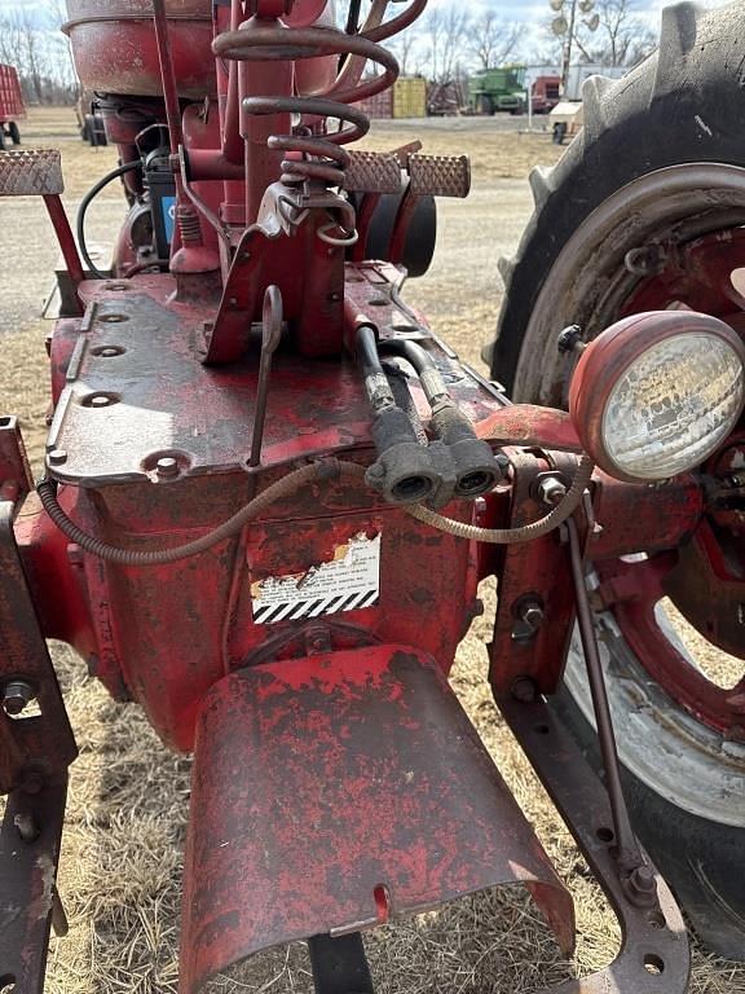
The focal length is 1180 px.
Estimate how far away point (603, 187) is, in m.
1.319
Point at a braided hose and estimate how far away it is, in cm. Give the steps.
Position in the image: (289, 491)
Opposite edges: (60, 530), (580, 502)
Size in the image = sqrt((580 - 60)^2 + (530 - 502)^2) = 521 px
True size ≈ 43.1 cm
Distance = focal length * true size / size in the image = 1180 * 43.1 / 521 = 97.6 cm
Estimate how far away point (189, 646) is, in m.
1.077
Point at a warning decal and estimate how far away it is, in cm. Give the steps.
Position in the image: (322, 585)
Opposite edges: (254, 612), (379, 563)
Size in the image = sqrt((379 - 254)^2 + (612 - 563)^2) = 134 px
True size ≈ 12.4 cm
Distance = focal length * true size / size in the image = 1180 * 12.4 / 134 = 109.2 cm
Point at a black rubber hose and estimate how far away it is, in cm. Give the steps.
Position in the image: (84, 211)
Opposite edges: (86, 264), (118, 166)
Size in the image = sqrt((118 - 86)^2 + (264 - 166)^2) = 103 px
True size ≈ 16.2 cm
Distance = focal length * true size / size in the image = 1180 * 16.2 / 103 = 185.6 cm
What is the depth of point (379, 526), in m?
1.082
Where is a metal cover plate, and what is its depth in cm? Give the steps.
Position in the image: (206, 403)
Opposite edges: (62, 395), (477, 383)
Size in the image = sqrt((477 - 62)^2 + (395 - 383)^2) = 415 px
True size ≈ 39.0 cm
Distance = focal length * true size / size in the image = 1180 * 39.0 / 415 = 110.9 cm
